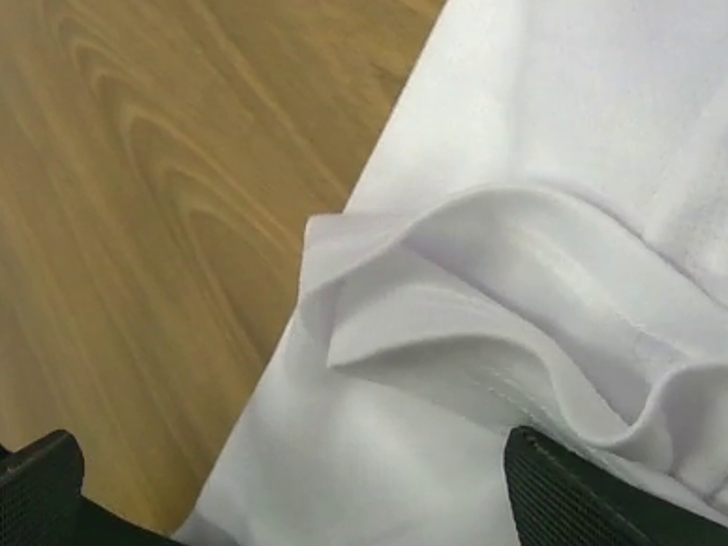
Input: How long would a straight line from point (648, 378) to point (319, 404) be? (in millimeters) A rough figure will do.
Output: around 89 mm
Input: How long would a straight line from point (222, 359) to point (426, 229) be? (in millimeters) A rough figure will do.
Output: around 101 mm
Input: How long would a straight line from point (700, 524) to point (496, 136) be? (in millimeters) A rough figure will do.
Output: around 89 mm
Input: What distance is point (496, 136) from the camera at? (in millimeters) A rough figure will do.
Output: around 157 mm
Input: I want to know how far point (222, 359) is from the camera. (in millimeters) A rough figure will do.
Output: around 228 mm
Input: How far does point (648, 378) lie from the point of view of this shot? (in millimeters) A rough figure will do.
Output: around 126 mm
